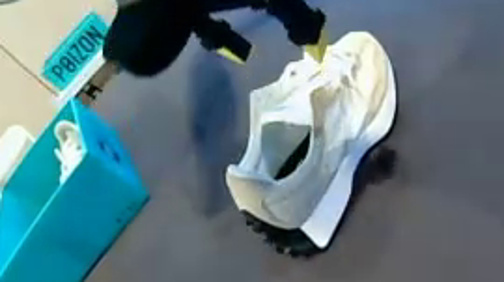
- The shoe at (325, 112) — depth?
- 15.0 inches.
- 11 inches of clearance, enough for the shoe at (325, 112)? (yes/no)
- Yes.
